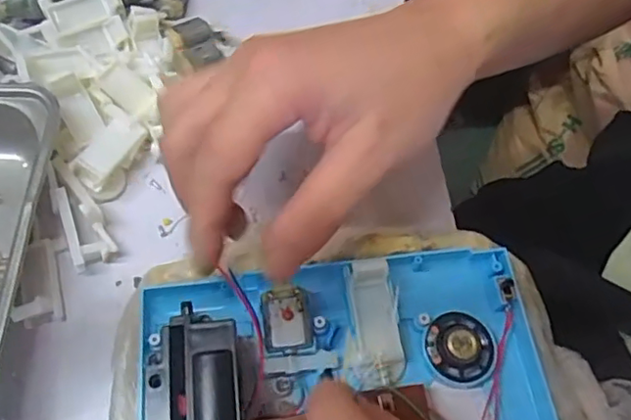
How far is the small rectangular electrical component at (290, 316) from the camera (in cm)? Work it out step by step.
Edges: (288, 286), (287, 354)
Physical size ≈ 2.8 cm
Apparent size = √((288 - 287)² + (354 - 286)²) = 68 px
Focal length ≈ 580 px
Depth = focal length × physical size / apparent size = 580 × 2.8 / 68 = 23.9 cm
